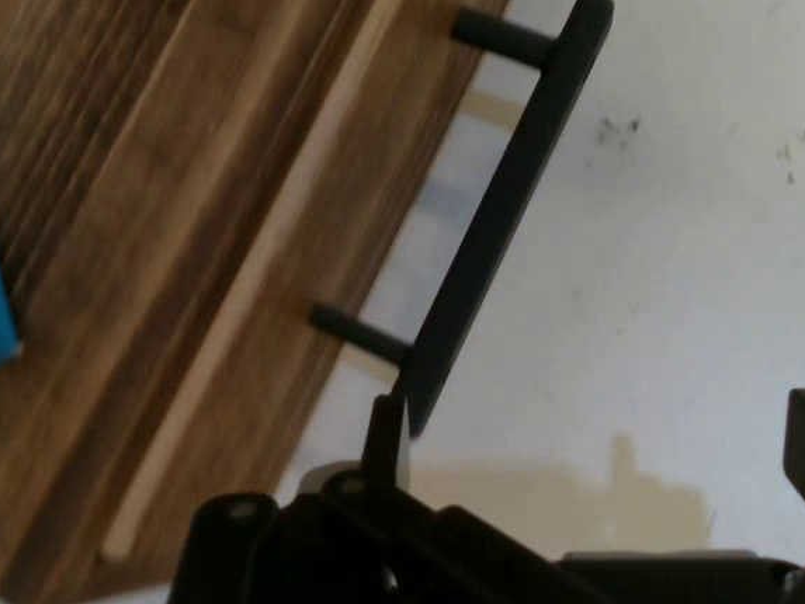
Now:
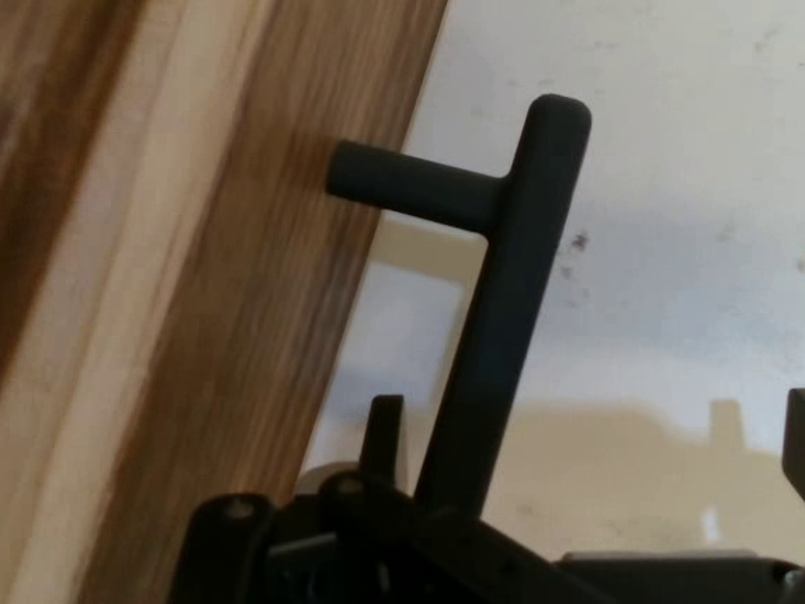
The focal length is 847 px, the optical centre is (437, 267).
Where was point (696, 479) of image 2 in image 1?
[688, 281]
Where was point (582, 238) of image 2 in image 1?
[636, 122]
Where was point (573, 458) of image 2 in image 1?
[610, 262]
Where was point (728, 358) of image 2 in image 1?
[721, 209]
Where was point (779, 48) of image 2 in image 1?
[786, 15]
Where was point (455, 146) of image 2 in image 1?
hidden
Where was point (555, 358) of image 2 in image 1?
[607, 199]
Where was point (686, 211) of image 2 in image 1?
[708, 113]
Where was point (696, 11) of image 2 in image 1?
out of view
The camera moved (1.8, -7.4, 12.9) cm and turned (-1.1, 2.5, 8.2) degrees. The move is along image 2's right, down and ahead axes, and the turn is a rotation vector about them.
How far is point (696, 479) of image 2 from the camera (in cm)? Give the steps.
Match in image 1: (688, 281)
Lens distortion: small
Without the rotation = (688, 281) rotated by (1.1, -2.5, -8.2) degrees = (647, 232)
Shift in y = 232 - 479 = -247 px
Pixels from centre = 232 - 267 = -35 px
Depth = (focal length × move down - pixels from centre × move ahead) / shift = (847 × (-7.4) - (-35) × 12.9) / (-247) = (-6267.8 - (-451.5)) / (-247) = -5816.3 / (-247) = 23.5 cm
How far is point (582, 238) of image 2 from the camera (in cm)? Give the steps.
Match in image 1: (636, 122)
Lens distortion: small
Without the rotation = (636, 122) rotated by (1.1, -2.5, -8.2) degrees = (575, 82)
Shift in y = 82 - 238 = -156 px
Pixels from centre = 82 - 267 = -185 px
Depth = (focal length × move down - pixels from centre × move ahead) / shift = (847 × (-7.4) - (-185) × 12.9) / (-156) = (-6267.8 - (-2386.5)) / (-156) = -3881.3 / (-156) = 24.9 cm
